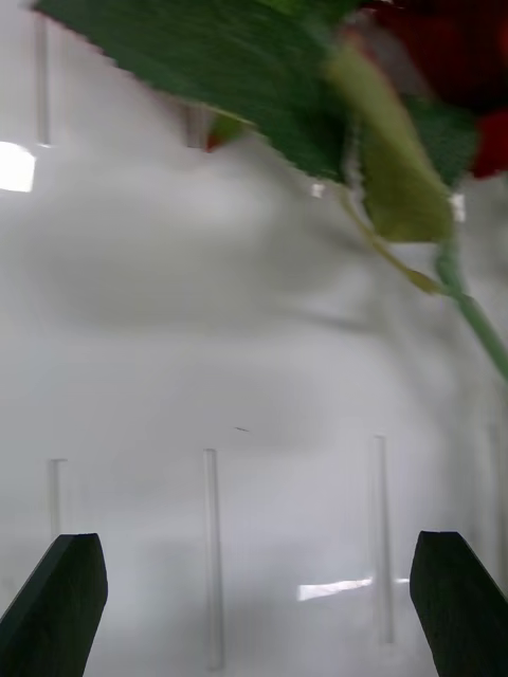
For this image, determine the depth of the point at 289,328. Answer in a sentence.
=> I'd estimate 144mm.
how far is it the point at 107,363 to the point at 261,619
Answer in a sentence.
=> I get 100mm.
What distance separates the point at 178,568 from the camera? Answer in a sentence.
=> The depth is 137mm.
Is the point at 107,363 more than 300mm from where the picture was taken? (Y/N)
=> N.
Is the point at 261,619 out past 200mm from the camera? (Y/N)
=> N.
